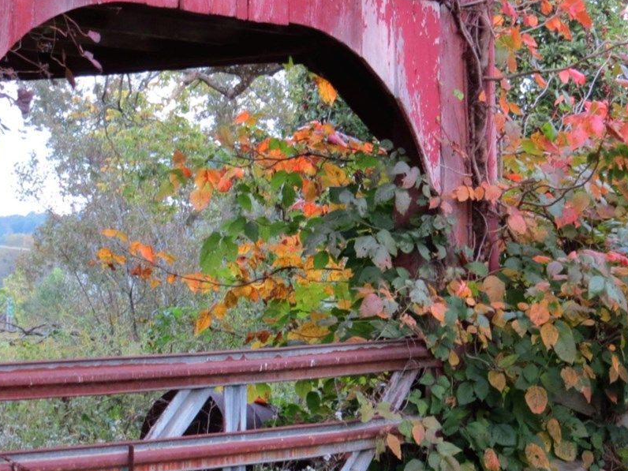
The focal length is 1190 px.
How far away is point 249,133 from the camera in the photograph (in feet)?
22.9

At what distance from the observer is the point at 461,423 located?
6358mm

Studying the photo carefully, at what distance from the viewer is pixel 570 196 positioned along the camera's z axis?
20.3 feet

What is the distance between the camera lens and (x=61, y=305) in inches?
640

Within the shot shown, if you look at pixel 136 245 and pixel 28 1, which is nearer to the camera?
pixel 28 1

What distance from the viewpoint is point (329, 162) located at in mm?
6909

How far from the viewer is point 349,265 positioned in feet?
21.5

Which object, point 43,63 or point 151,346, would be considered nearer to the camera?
point 43,63

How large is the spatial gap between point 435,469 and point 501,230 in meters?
1.38

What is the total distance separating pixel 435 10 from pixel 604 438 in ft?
8.52

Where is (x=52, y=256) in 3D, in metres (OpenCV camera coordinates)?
(-3.86, 0.32, 17.66)

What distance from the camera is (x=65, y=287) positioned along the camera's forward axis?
16.4 meters

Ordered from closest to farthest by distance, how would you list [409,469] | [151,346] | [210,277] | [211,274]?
1. [409,469]
2. [211,274]
3. [210,277]
4. [151,346]

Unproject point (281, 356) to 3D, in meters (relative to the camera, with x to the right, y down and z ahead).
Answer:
(-0.16, 0.58, 5.71)

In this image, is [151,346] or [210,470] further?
[151,346]

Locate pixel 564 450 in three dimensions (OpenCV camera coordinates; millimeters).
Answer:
(1342, 1154, 6303)

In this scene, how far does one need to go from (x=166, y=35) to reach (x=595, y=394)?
3115 millimetres

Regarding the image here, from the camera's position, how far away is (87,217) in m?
17.2

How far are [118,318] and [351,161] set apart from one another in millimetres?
8583

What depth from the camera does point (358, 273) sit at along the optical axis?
6430 mm

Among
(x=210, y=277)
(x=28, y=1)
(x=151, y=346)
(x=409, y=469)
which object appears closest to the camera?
(x=28, y=1)

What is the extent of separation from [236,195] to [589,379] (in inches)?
87.9

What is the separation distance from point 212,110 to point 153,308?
18.4 ft
